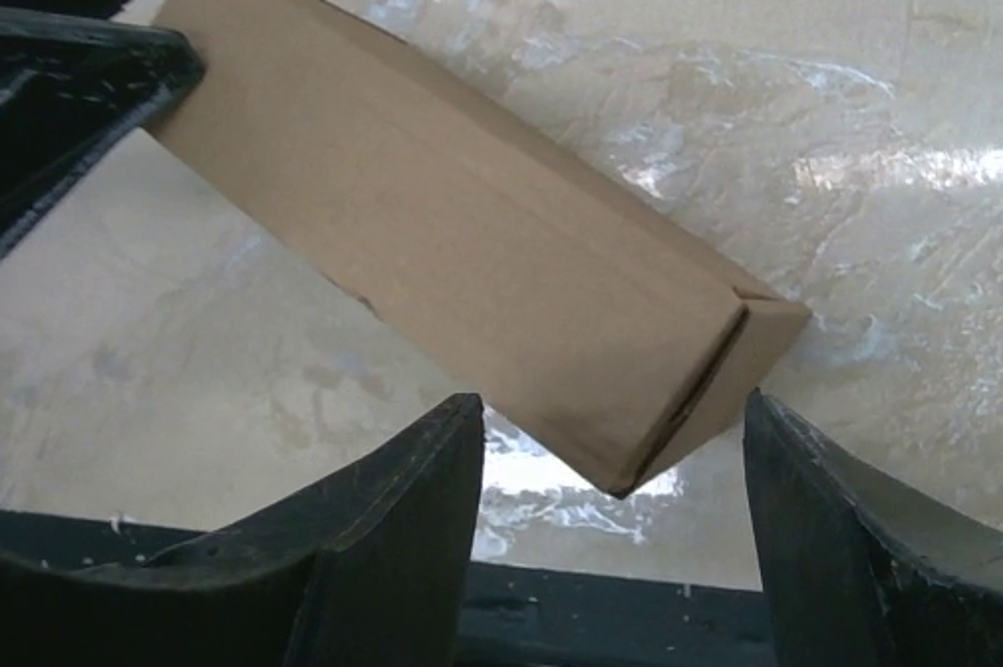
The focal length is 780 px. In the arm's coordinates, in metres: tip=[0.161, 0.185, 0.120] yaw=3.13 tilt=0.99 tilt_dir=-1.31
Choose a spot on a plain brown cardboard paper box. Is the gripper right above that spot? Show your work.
Plain brown cardboard paper box: pixel (612, 334)
Where the gripper would land: (633, 408)
Gap right in the picture: about -0.004 m
Gap up in the picture: about 0.015 m
Picture right, in the arm's axes = (cos(yaw), sin(yaw)) = (cos(3.13), sin(3.13)) = (-1.000, 0.012)
Picture up, in the arm's axes = (-sin(yaw), cos(yaw)) = (-0.012, -1.000)
Move = gap right * picture right + gap up * picture up = -0.004 * (-1.000, 0.012) + 0.015 * (-0.012, -1.000) = (0.004, -0.015) m
Goal = tip + move = (0.161, 0.185) + (0.004, -0.015) = (0.165, 0.170) m
Length of the move = sqrt(0.004^2 + (-0.015)^2) = 0.016 m
Lined up (within 0.02 m)? 0.016 < 0.02, so yes
